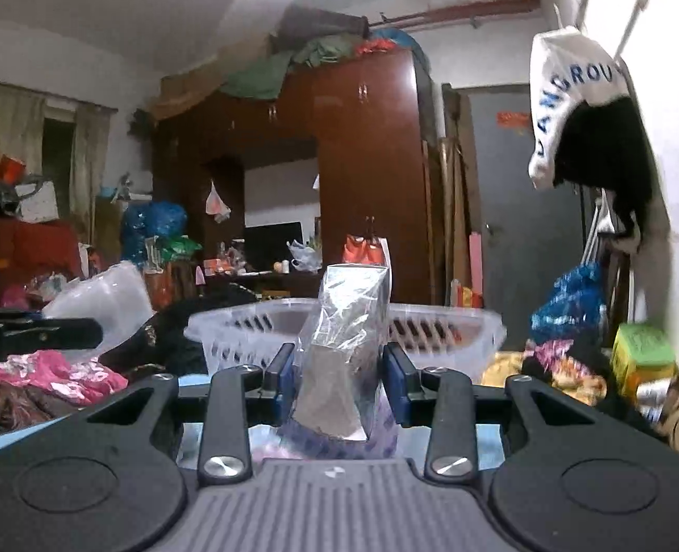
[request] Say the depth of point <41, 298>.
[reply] 2.27 m.
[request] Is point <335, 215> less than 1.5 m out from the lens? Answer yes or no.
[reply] No.
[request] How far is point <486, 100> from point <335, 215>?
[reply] 1.41 m.
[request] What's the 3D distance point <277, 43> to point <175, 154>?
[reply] 1.43 m.
